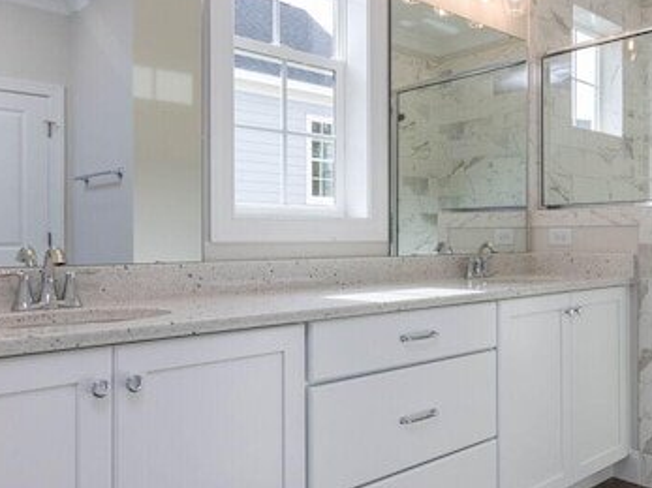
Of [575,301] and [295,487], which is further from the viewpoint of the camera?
[575,301]

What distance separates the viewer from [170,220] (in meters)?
1.89

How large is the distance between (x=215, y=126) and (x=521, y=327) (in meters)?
1.17

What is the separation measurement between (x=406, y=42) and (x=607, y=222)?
46.4 inches

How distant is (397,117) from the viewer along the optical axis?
243 centimetres

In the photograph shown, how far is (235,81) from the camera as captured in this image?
2114mm

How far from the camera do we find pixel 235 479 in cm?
135

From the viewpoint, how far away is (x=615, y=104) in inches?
118

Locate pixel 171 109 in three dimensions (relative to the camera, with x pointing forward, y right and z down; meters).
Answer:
(1.90, -0.44, -0.40)

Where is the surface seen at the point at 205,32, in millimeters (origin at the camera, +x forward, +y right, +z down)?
(1950, -358, -652)

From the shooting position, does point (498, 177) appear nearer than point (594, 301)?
No

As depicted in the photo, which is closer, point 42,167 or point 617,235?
point 42,167

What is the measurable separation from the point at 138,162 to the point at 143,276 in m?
0.33

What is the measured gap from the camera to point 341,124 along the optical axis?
2.40 m

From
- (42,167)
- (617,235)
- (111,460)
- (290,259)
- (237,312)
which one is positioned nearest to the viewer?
(111,460)

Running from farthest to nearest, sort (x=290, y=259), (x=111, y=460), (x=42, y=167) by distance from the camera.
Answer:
(x=290, y=259) → (x=42, y=167) → (x=111, y=460)

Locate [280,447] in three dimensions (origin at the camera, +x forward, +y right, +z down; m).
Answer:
(1.41, -0.09, 0.45)

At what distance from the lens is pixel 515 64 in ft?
9.43

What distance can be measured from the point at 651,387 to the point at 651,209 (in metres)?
0.75

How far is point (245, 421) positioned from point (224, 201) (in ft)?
2.72

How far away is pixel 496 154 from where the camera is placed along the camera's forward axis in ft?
9.30

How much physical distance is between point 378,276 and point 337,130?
1.95ft

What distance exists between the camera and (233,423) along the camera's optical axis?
134 cm
